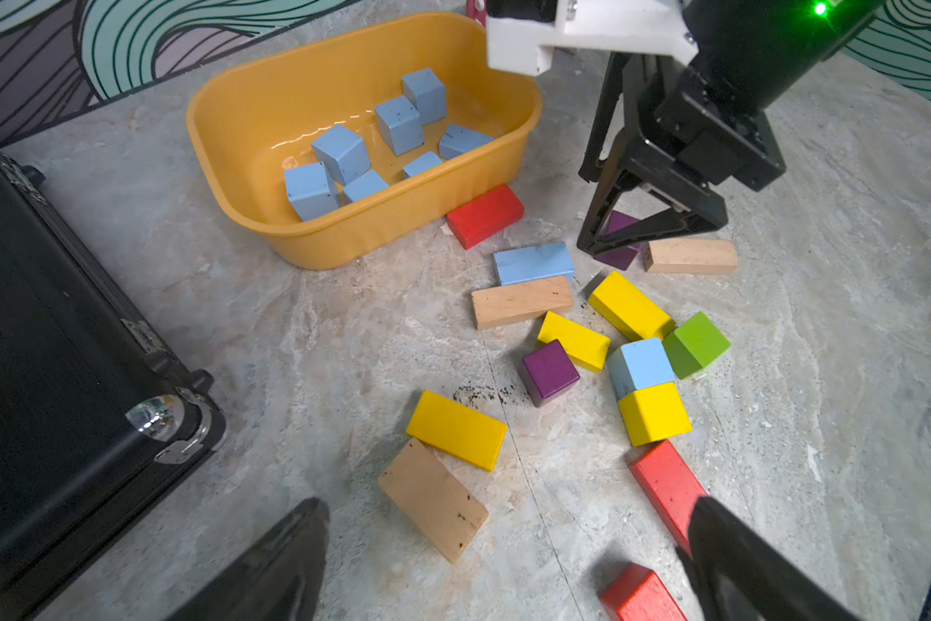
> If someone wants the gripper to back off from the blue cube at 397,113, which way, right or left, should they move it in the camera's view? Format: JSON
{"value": "right"}
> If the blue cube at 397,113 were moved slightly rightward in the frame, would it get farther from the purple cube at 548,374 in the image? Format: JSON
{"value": "no"}
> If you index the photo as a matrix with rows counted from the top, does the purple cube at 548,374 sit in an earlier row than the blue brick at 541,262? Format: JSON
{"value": "no"}
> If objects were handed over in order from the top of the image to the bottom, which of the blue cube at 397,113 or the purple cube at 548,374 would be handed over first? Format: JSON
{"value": "the blue cube"}
